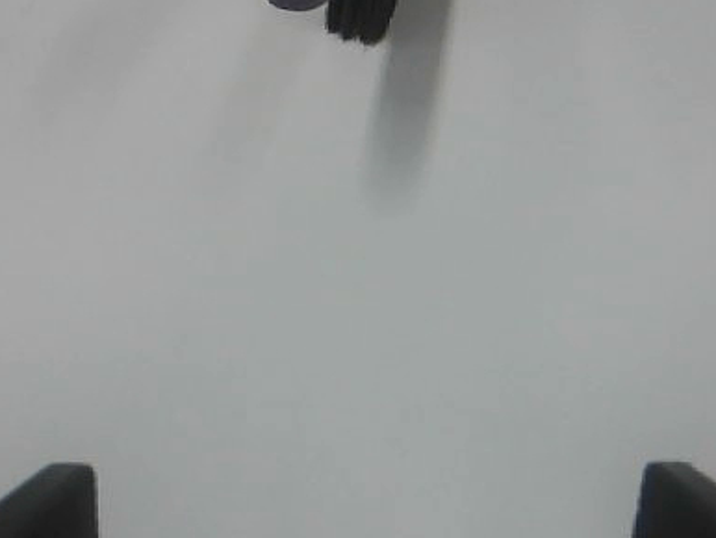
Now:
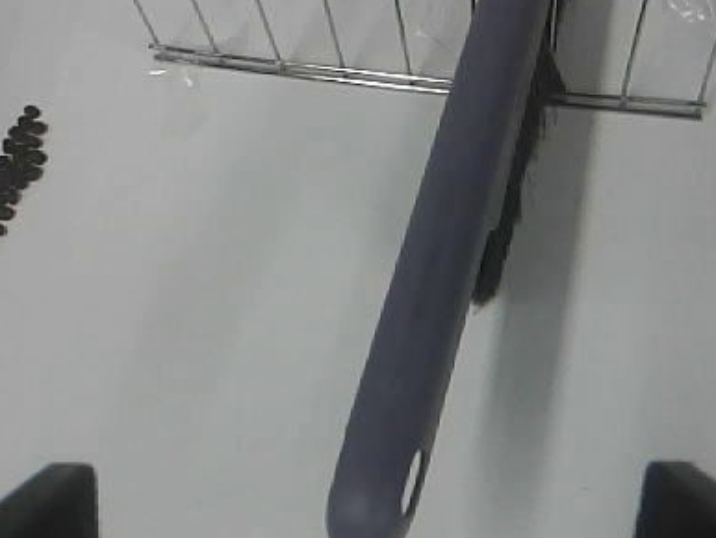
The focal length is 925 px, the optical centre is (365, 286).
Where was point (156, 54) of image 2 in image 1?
out of view
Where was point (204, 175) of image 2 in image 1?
out of view
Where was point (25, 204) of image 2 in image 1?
out of view
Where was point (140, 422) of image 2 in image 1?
[49, 120]
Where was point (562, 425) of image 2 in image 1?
[442, 119]
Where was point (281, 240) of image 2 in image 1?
[192, 2]
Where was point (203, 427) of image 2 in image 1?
[112, 124]
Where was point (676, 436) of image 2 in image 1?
[537, 125]
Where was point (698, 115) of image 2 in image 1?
out of view
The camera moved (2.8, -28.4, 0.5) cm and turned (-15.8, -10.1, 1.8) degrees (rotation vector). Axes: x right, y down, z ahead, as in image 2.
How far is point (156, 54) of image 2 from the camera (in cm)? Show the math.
Match in image 1: out of view, so can't triangulate
Depth by eye ≈ 53.5 cm
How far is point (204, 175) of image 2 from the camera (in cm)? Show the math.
Match in image 1: out of view, so can't triangulate
Depth by eye ≈ 50.4 cm
